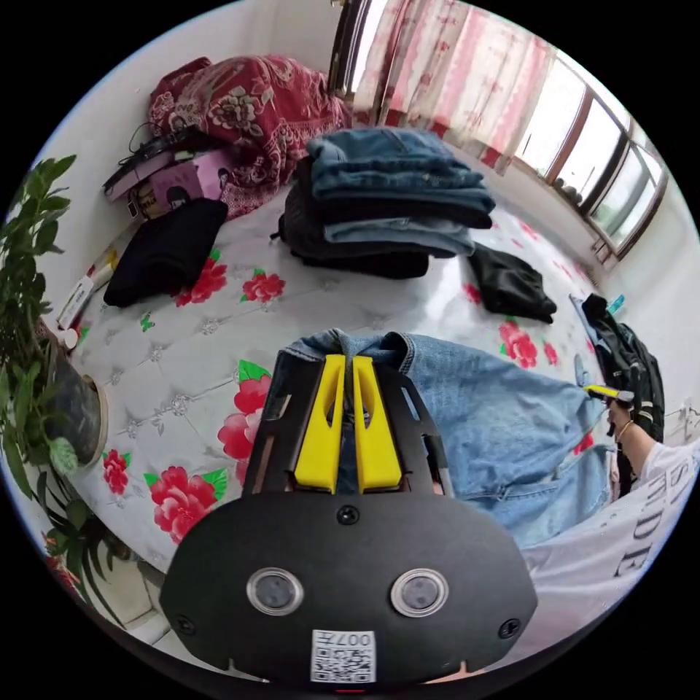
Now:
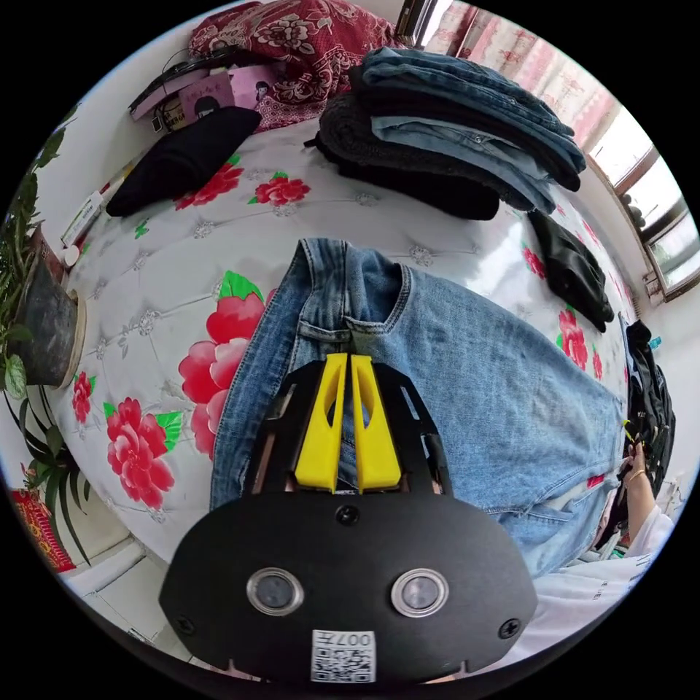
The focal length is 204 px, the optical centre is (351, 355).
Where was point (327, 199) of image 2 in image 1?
[300, 291]
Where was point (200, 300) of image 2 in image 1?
[224, 385]
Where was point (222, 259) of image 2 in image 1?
[233, 351]
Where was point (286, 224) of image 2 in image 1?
[275, 318]
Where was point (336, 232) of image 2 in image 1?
[316, 321]
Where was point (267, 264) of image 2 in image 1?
[270, 352]
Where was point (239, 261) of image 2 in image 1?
[247, 351]
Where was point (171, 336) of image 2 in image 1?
[206, 414]
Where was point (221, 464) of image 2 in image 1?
hidden
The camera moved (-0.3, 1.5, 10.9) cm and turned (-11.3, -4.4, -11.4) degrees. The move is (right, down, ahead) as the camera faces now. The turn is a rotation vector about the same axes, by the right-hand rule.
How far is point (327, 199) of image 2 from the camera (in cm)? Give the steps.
Match in image 1: (300, 291)
Lens distortion: too large to triangulate
Depth ~ 25.5 cm
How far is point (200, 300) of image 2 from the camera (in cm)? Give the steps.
Match in image 1: (224, 385)
Lens distortion: too large to triangulate
Depth ~ 20.0 cm
